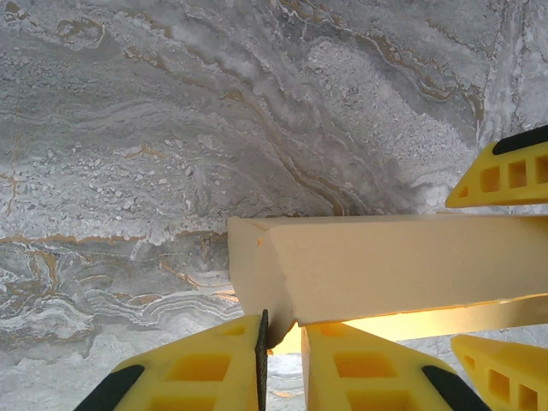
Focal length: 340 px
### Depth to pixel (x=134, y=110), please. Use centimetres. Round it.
Maybe 19 centimetres.

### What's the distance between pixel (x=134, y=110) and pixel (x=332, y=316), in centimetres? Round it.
Around 16 centimetres.

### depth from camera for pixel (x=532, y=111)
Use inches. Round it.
12 inches, roughly.

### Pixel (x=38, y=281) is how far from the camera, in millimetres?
Around 174 millimetres.

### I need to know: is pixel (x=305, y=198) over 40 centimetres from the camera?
no

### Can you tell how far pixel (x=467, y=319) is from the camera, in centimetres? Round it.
Pixel (x=467, y=319) sits about 22 centimetres away.

